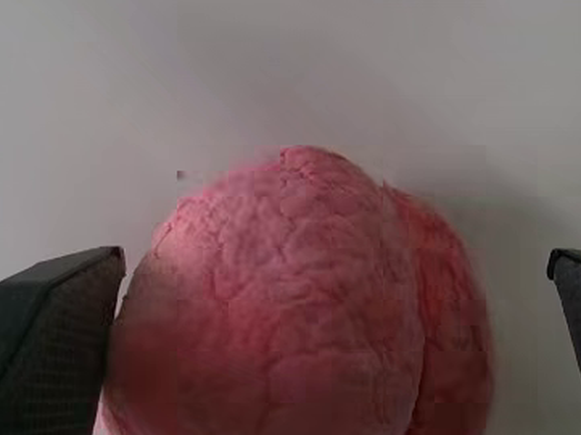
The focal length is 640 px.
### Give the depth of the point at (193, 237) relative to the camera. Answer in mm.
86

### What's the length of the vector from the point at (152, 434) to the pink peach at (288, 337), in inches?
0.9

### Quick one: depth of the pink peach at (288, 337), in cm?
7.5

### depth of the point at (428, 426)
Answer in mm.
94

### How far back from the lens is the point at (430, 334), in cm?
9.7

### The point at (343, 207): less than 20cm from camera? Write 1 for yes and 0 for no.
1

